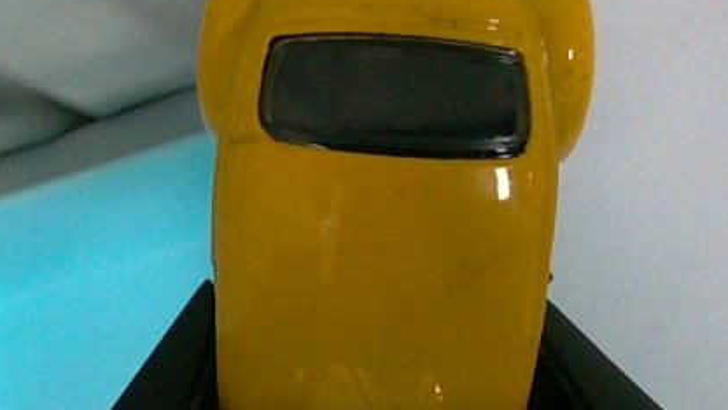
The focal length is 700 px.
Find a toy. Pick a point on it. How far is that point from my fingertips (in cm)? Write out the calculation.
Where the fingertips would meet: pixel (349, 287), depth ≈ 10.2 cm
Toy: pixel (385, 289), depth ≈ 7.0 cm
Ahead = object depth - fingertip depth = 7.0 - 10.2 = -3.2 cm
Right of the fingertips ≈ 0.1 cm
Down from the fingertips ≈ -0.6 cm
Distance = sqrt(ahead^2 + right^2 + down^2) = sqrt((-3.2)^2 + 0.1^2 + (-0.6)^2) = 3.3 cm
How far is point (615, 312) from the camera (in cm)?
26.8
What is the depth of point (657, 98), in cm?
28.4
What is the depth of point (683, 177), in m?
0.275
